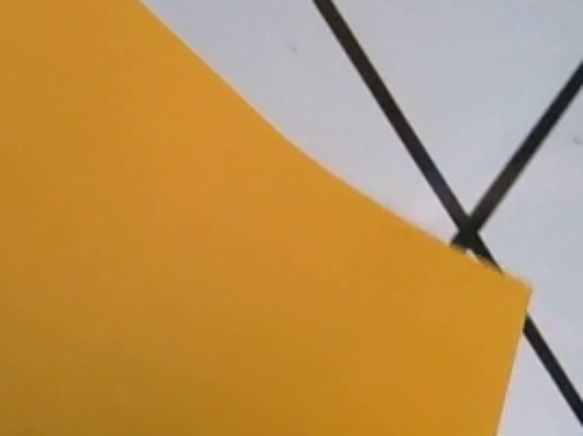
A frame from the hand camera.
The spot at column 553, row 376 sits 0.168 m from the camera.
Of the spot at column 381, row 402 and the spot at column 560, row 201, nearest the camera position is the spot at column 381, row 402.
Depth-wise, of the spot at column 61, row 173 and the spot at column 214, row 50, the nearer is the spot at column 61, row 173.
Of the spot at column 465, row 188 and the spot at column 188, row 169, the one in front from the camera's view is the spot at column 188, row 169.
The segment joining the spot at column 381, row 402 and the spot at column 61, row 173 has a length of 0.063 m.
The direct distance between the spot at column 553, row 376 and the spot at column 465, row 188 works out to 0.041 m.
